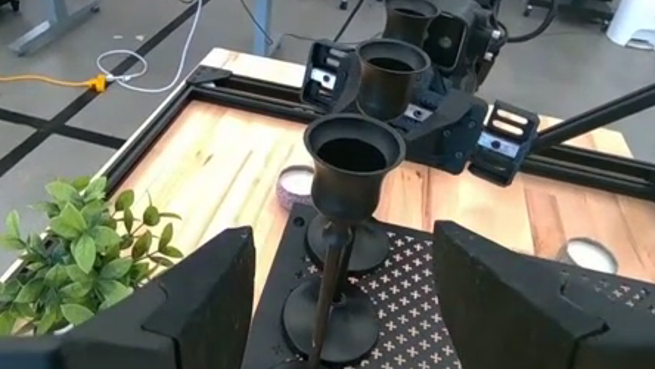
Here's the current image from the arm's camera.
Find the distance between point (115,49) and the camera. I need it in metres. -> The range from the camera to point (115,49) is 2.52 metres.
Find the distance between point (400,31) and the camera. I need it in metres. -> The range from the camera to point (400,31) is 0.34 metres.
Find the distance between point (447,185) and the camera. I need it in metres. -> The range from the camera to point (447,185) is 0.68 metres.
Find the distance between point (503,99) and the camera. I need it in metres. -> The range from the camera to point (503,99) is 2.58 metres.
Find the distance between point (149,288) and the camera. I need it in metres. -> The range from the camera to point (149,288) is 0.07 metres.
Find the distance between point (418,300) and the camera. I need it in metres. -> The range from the camera to point (418,300) is 0.37 metres.
